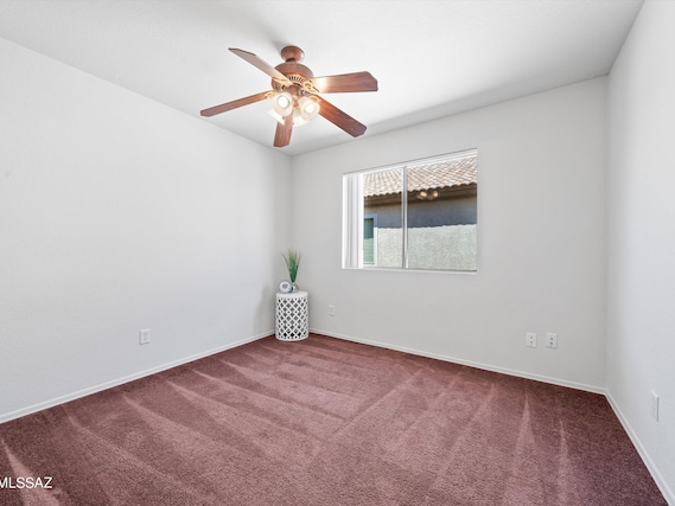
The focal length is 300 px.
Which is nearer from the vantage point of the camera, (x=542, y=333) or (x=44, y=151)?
(x=44, y=151)

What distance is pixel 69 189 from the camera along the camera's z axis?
2.21m

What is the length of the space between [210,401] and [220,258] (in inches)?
62.1

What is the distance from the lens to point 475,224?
323 cm

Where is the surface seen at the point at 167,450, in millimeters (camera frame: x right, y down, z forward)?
(-952, 1108, 1647)

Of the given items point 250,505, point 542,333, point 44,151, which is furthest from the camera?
point 542,333

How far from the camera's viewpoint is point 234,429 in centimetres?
187

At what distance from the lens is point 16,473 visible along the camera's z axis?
1464mm

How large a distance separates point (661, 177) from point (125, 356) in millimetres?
3766

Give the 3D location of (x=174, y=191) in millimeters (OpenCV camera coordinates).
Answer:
(-1603, -607, 2896)

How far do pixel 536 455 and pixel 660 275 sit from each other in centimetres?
112

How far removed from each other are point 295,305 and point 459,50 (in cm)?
297

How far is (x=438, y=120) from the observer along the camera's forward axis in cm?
315

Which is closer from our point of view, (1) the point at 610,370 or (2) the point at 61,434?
(2) the point at 61,434

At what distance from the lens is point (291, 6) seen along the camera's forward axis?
1.67m

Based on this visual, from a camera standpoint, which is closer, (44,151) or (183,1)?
(183,1)

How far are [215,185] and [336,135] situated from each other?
1.51 m

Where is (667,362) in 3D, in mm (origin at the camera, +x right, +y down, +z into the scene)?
(1519, 504, 1433)

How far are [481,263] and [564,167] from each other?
3.34 ft

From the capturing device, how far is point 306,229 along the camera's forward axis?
4172 millimetres

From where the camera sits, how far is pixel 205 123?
3.17 m

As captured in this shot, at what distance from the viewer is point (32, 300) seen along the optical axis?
2027 millimetres

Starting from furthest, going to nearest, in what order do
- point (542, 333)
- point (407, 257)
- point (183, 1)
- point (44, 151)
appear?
point (407, 257)
point (542, 333)
point (44, 151)
point (183, 1)
